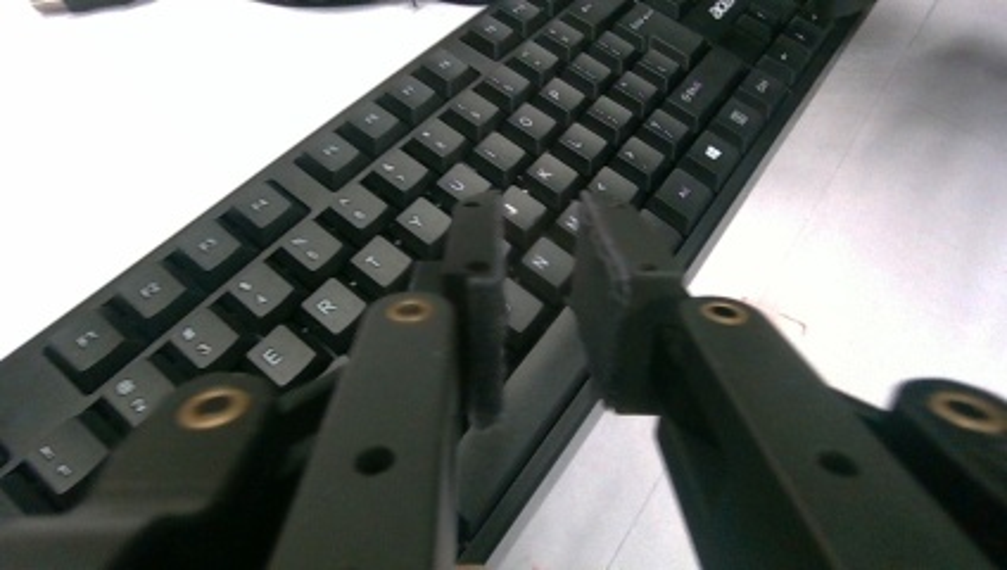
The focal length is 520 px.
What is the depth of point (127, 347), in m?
0.135
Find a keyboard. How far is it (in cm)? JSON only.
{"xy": [623, 100], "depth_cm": 19.7}
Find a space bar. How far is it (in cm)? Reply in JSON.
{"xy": [547, 378], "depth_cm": 14.3}
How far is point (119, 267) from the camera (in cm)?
16.6
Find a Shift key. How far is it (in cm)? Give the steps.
Position in the image: (701, 91)
Opposite edges: (689, 74), (722, 101)
Apparent size = sqrt((722 - 689)^2 + (101 - 74)^2) = 43 px
Physical size: about 1.7 cm
Depth = focal length * physical size / apparent size = 520 * 1.7 / 43 = 20.6 cm
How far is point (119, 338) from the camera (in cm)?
13.4
